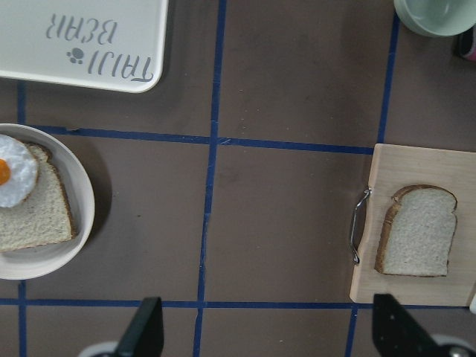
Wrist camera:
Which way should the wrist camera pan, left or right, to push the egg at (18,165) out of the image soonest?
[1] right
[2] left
[1]
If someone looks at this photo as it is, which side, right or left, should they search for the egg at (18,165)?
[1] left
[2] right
[1]
